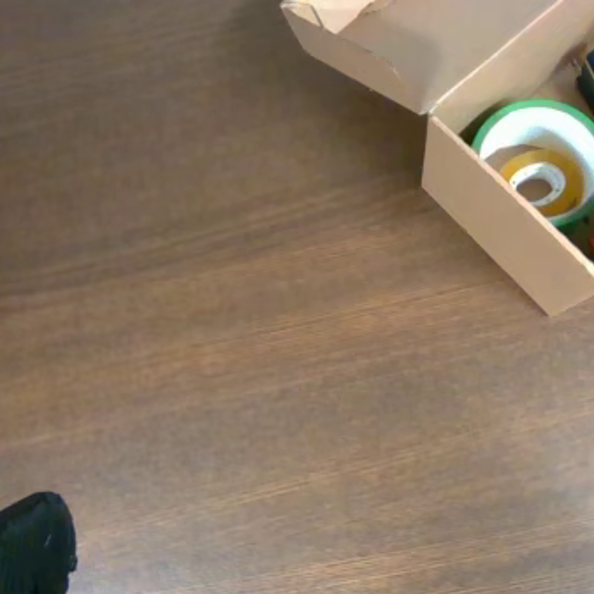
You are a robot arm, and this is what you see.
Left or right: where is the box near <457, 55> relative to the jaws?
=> right
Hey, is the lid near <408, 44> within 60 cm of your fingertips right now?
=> yep
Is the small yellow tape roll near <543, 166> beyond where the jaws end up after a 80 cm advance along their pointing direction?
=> nope
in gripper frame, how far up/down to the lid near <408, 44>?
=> up: 6.9 cm
